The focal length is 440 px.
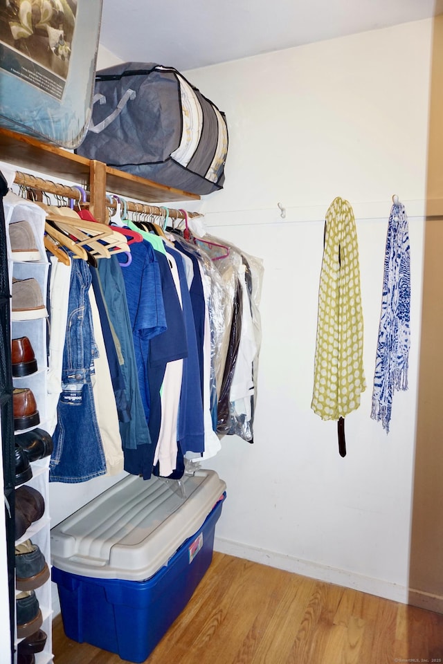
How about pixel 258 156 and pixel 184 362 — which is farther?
pixel 258 156

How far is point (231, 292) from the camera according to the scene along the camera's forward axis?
192 cm

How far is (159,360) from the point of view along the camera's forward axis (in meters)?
1.49

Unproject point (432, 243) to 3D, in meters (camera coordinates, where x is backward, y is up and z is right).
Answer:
(-1.86, 0.38, 0.90)

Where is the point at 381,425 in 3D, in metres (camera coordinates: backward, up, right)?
(-2.01, -0.43, 0.73)

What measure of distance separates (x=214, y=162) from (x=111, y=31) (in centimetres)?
69

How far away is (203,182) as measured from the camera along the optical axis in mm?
2047

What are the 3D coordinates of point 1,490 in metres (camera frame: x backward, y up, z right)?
(-0.66, -0.24, -0.33)

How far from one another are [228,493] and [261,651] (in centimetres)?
75

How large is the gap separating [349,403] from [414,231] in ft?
2.61

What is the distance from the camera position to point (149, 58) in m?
2.14

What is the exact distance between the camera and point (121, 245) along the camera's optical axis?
53.6 inches

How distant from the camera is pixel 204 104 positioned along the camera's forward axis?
187 centimetres

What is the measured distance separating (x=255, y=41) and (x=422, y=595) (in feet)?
8.53

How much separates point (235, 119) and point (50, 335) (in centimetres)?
152

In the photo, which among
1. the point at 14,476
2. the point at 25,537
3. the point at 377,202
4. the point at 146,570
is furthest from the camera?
the point at 377,202

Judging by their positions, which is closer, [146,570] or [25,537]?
[25,537]

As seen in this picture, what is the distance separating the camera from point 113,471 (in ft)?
4.55

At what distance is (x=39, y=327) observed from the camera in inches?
46.7

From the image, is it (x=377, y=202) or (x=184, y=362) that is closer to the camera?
(x=184, y=362)

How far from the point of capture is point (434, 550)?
6.38 feet

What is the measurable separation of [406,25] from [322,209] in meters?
0.80

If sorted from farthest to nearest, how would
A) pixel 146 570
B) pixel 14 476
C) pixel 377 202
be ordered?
pixel 377 202 → pixel 146 570 → pixel 14 476
